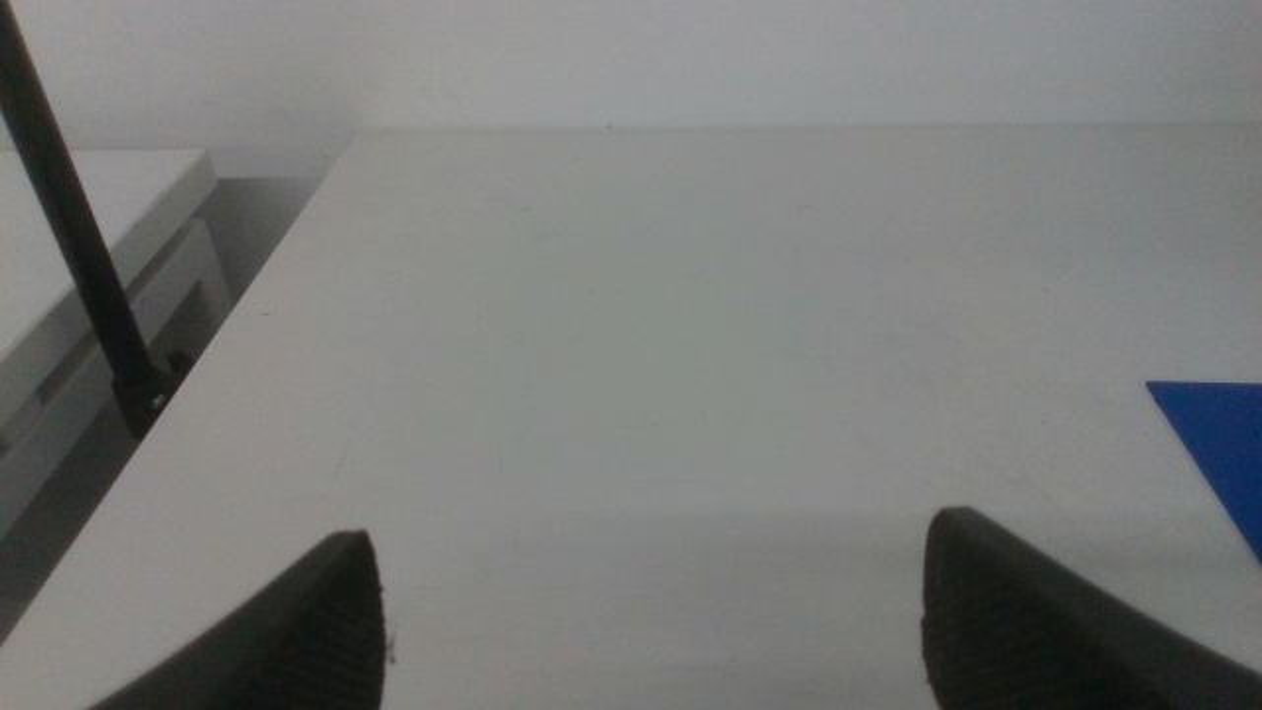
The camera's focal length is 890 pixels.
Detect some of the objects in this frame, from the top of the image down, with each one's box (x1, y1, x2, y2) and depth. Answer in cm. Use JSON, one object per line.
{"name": "black metal pole", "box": [0, 0, 172, 436], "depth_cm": 43.3}
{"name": "white table", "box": [0, 128, 1262, 710], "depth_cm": 36.0}
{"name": "white table", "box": [0, 150, 231, 534], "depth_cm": 43.8}
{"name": "blue mat", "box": [1148, 381, 1262, 562], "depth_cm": 34.9}

